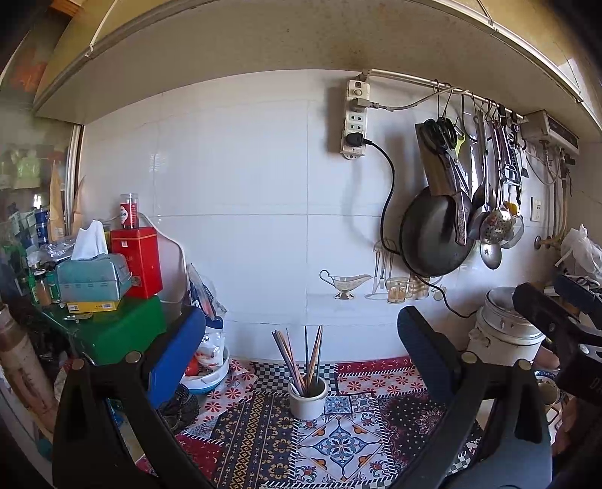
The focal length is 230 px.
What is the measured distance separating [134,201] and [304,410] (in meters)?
0.69

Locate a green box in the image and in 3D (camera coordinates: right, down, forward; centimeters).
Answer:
(124, 335), at (-40.7, 21.5, 38.3)

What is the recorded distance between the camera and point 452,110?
473 mm

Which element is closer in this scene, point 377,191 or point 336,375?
point 377,191

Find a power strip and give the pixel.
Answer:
(356,120)

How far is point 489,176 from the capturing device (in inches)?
16.70

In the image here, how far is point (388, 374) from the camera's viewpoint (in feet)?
1.92

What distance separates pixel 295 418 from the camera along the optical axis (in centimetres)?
43.8

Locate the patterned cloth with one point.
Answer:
(339, 448)

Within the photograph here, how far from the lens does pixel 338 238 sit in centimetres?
55.3

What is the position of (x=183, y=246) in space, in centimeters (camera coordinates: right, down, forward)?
(-32.2, 1.4, 57.3)

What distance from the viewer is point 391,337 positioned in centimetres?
59.4

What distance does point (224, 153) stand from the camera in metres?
0.53

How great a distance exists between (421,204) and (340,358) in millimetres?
477

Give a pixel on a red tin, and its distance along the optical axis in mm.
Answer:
(137, 260), 494 mm

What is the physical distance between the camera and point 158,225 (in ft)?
1.85

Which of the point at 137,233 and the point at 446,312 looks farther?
the point at 446,312

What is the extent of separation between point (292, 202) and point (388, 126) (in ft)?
1.02

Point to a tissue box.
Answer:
(94, 277)

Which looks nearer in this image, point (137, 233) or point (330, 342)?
point (137, 233)

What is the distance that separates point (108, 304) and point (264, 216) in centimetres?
46.5

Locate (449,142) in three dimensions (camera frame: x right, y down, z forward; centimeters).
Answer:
(32.5, -21.9, 39.9)

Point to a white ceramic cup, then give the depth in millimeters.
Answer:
[307,400], 414 millimeters
